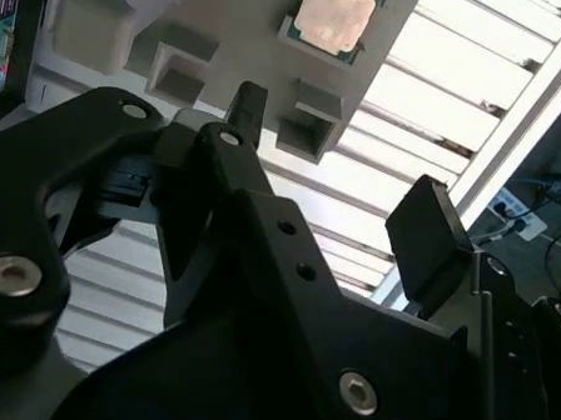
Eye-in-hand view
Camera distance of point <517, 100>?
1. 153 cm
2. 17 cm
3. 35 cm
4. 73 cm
3
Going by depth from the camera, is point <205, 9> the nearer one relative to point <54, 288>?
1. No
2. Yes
1
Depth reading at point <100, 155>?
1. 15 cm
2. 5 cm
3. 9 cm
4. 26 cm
3
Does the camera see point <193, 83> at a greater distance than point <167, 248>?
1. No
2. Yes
2
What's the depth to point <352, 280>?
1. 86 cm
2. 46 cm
2
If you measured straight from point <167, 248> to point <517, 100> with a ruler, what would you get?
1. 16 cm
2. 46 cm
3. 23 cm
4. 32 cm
4
